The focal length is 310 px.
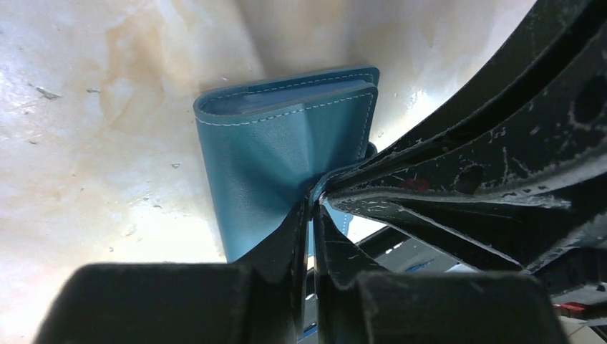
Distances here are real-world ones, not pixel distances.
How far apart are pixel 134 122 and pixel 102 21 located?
0.109ft

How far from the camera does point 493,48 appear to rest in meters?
0.161

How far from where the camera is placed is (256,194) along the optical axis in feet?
0.425

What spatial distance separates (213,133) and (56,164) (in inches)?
2.19

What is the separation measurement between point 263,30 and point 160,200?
0.082 m

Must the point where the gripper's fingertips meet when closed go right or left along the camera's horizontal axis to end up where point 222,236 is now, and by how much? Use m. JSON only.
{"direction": "left", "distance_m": 0.041}

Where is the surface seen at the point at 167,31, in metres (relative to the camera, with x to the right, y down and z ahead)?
(-0.043, -0.043, 0.094)

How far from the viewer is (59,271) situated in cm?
13.4

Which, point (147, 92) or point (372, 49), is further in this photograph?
point (372, 49)

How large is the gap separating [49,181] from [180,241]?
0.062 metres

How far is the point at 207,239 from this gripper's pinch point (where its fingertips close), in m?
0.056

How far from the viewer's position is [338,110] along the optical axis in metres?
0.119

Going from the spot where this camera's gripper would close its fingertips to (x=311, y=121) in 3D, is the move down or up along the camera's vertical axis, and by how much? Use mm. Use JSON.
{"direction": "up", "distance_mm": 38}

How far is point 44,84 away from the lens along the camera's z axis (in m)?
0.090

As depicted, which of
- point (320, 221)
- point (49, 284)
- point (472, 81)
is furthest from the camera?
point (49, 284)

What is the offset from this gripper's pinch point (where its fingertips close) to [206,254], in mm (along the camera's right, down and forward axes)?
(-55, 25, 18)

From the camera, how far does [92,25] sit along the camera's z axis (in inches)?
3.38

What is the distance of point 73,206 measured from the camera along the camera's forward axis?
0.117m

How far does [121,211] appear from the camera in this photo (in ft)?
0.420

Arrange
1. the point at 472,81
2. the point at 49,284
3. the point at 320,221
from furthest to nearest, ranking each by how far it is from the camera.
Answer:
the point at 49,284 > the point at 320,221 > the point at 472,81

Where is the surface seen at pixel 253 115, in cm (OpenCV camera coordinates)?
(-1.9, -1.9, 10.4)

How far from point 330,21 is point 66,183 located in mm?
113

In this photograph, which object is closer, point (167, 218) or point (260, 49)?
point (260, 49)

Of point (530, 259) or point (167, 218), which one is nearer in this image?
point (530, 259)

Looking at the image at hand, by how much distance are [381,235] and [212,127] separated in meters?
0.186

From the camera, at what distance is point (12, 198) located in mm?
106

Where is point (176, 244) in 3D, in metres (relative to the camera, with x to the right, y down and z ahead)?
(-0.066, 0.036, 0.154)
